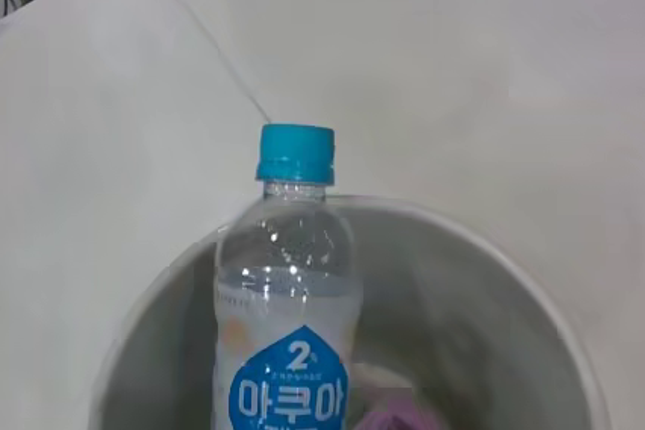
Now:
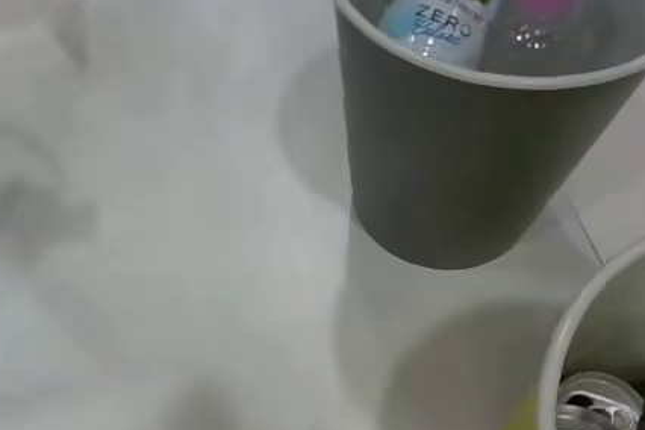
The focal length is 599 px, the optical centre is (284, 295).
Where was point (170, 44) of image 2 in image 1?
[3, 347]
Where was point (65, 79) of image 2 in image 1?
out of view
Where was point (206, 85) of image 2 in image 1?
[59, 393]
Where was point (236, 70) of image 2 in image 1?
[87, 360]
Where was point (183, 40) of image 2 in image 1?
[17, 335]
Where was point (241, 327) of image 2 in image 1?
out of view
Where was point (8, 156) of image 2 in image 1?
out of view
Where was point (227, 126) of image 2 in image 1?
out of view
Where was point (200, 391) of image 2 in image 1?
out of view
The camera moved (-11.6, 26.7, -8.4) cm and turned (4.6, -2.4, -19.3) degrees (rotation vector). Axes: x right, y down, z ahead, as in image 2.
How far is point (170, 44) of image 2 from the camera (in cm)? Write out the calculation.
Same point in image 1: (3, 347)
Lens distortion: small
With the camera's turn undone = (3, 347) rotated by (-4.6, 2.4, 19.3) degrees = (22, 303)
Disparity in y = 303 - 44 = 259 px
Pixels from centre = 303 - 295 = 8 px
Depth = (focal length * move down - pixels from centre * move ahead) / disparity = (599 * 26.7 - 8 * (-8.4)) / 259 = (15993.3 - (-67.2)) / 259 = 16060.5 / 259 = 62.0 cm
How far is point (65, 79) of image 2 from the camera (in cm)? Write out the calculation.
Same point in image 1: out of view, so can't triangulate
Depth by eye ~ 59.4 cm
